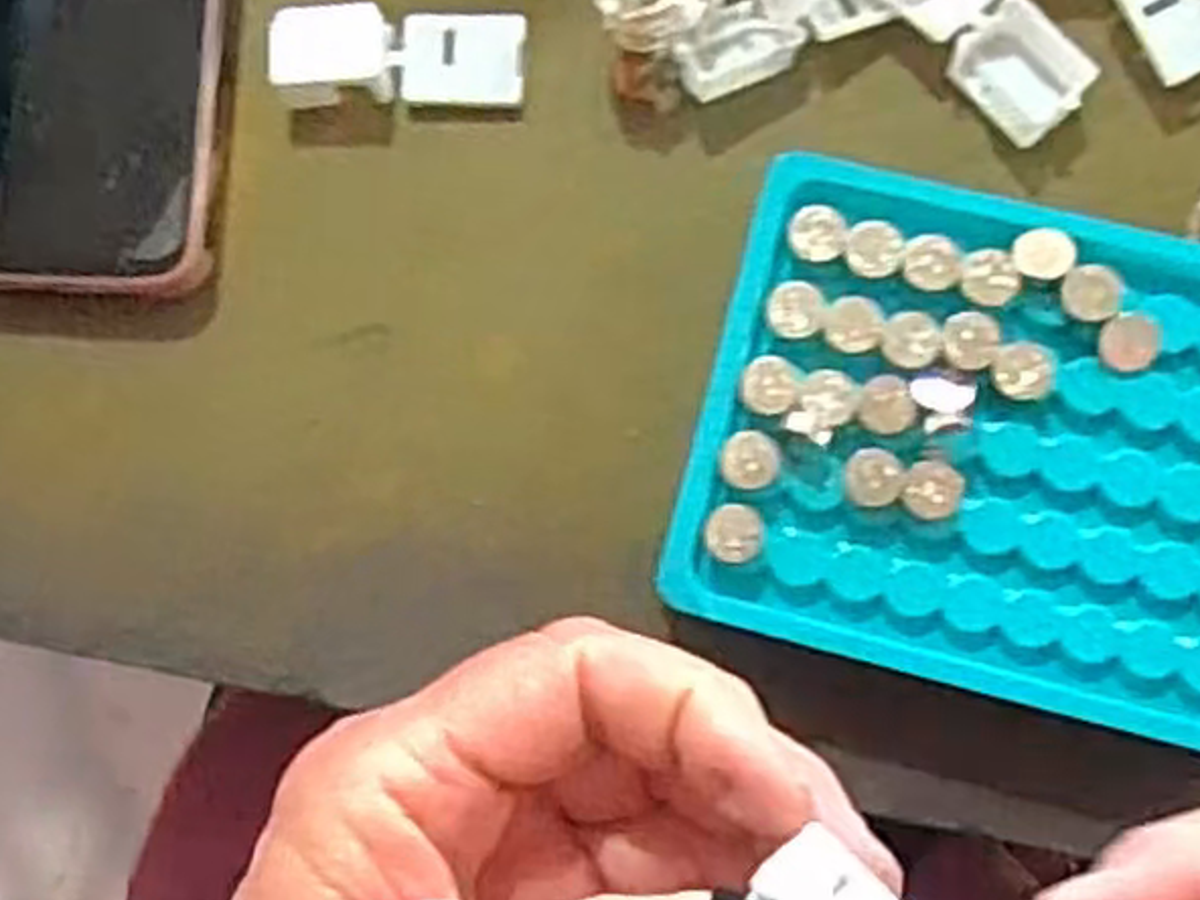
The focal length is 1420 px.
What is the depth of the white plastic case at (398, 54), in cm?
31.1
